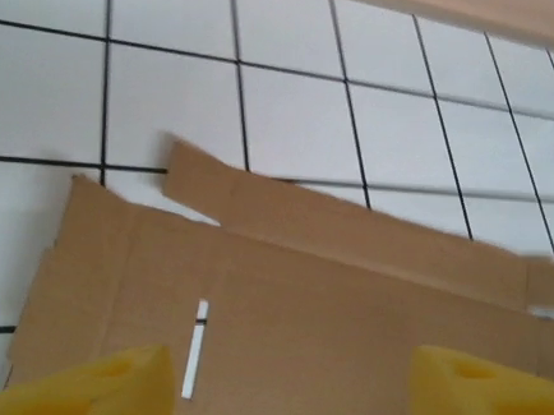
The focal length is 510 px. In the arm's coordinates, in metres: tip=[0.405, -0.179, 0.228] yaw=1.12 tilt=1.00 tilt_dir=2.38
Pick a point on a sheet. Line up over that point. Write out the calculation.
Sheet: at (361, 312)
Going straight down, the gripper lands at: (115, 413)
Gap right in the image ≈ 0.158 m
Gap up in the image ≈ 0.070 m
Image right, in the arm's axes = (cos(yaw), sin(yaw)) = (cos(1.12), sin(1.12)) = (0.436, 0.900)
Image up, in the arm's axes = (-sin(yaw), cos(yaw)) = (-0.900, 0.436)
Move = gap right × image right + gap up × image up = 0.158 × (0.436, 0.900) + 0.070 × (-0.900, 0.436) = (0.006, 0.173) m
Target = tip + move = (0.405, -0.179) + (0.006, 0.173) = (0.411, -0.006) m
Length of the move = √(0.006² + 0.173²) = 0.173 m
Lined up before the move (within 0.02 m)? 0.173 ≥ 0.02, so no
